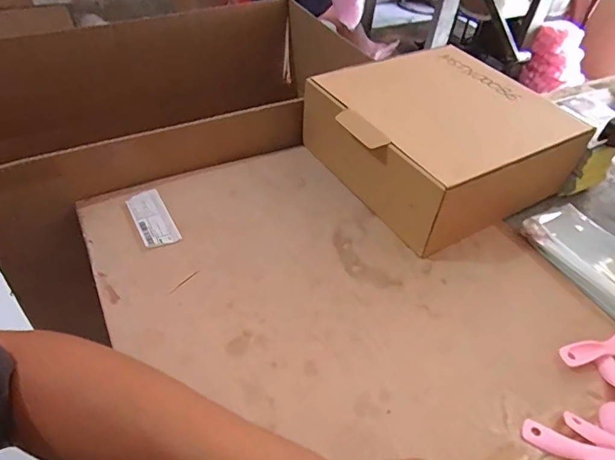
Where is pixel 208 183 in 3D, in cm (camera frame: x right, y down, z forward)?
(-12.6, -5.9, 59.4)

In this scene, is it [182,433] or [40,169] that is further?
[40,169]

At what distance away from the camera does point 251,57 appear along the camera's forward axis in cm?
110.1

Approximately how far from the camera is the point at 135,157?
22.29 inches

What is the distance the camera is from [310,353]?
430mm

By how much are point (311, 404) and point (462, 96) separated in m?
0.450

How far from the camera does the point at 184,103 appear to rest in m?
1.173

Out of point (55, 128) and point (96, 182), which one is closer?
point (96, 182)

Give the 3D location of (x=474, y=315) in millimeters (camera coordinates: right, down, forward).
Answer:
(170, 87, 475)

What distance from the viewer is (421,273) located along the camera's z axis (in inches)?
20.11

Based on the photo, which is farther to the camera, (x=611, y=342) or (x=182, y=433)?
(x=611, y=342)

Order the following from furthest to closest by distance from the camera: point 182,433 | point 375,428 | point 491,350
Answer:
point 491,350, point 375,428, point 182,433

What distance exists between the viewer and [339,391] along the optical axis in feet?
1.329

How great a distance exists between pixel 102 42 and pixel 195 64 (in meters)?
0.238

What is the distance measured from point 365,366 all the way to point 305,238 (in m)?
0.168

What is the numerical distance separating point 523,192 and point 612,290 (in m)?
0.146

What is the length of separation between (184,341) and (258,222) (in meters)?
0.172

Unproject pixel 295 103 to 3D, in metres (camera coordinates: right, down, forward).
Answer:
(-0.017, -0.176, 0.648)

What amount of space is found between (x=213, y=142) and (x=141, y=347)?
290mm

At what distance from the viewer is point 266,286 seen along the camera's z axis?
1.592ft

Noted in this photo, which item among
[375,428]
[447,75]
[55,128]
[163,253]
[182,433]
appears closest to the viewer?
[182,433]

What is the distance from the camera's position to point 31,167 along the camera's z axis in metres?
0.512

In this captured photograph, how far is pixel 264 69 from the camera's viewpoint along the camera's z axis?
116.3 cm
